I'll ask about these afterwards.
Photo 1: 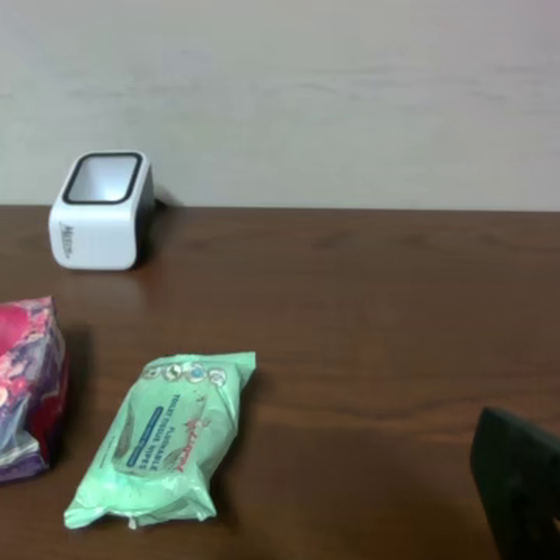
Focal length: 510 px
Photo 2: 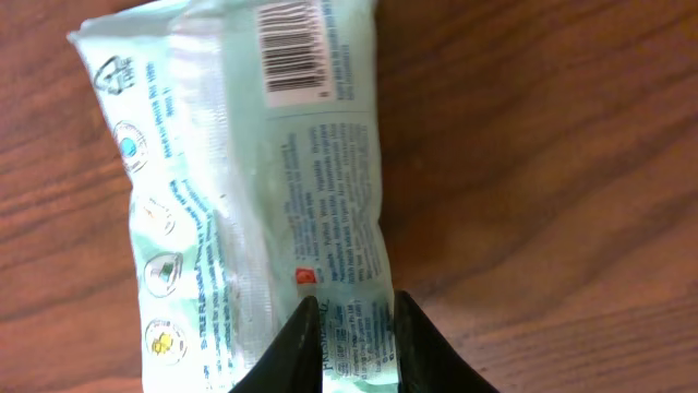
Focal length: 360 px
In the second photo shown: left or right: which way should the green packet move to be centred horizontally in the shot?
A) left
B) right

B

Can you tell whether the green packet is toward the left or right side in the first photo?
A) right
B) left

B

